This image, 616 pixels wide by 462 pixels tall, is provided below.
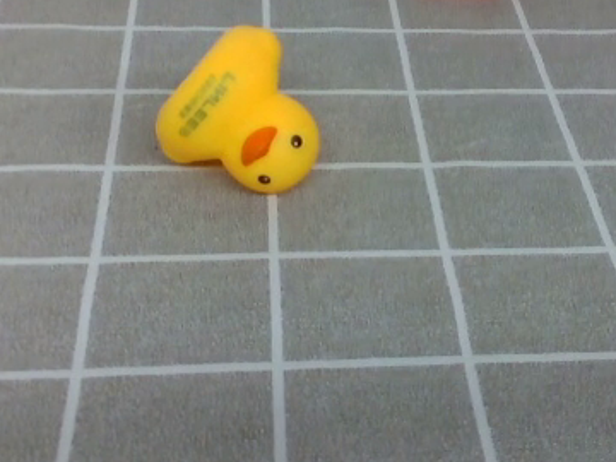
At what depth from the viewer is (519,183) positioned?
322 mm

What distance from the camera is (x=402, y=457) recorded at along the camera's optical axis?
0.246 m

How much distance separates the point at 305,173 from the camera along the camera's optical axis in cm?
30.8

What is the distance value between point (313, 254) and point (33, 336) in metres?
0.078

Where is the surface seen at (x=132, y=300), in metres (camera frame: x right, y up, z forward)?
(-0.047, -0.019, 0.282)

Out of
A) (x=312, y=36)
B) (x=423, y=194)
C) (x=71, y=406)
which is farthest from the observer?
(x=312, y=36)

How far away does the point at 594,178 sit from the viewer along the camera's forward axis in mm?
326

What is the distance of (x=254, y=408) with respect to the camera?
0.841ft

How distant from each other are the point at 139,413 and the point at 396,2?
0.216m

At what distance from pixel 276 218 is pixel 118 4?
0.449ft

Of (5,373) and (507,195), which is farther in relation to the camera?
(507,195)

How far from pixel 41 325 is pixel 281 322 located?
2.43 inches

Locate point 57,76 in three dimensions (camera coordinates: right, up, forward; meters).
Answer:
(-0.085, 0.053, 0.360)

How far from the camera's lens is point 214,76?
0.292 meters

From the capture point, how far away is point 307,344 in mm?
271

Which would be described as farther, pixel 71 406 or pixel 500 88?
pixel 500 88

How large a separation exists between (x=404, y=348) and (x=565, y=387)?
0.042 metres

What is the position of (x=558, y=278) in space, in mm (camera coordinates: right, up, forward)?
(71, -14, 292)

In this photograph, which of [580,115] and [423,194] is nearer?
[423,194]

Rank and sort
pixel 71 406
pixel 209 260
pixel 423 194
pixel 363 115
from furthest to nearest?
pixel 363 115, pixel 423 194, pixel 209 260, pixel 71 406

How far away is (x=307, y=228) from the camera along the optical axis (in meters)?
0.304

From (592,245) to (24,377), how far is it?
0.532 ft

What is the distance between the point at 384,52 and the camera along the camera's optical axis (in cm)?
37.8
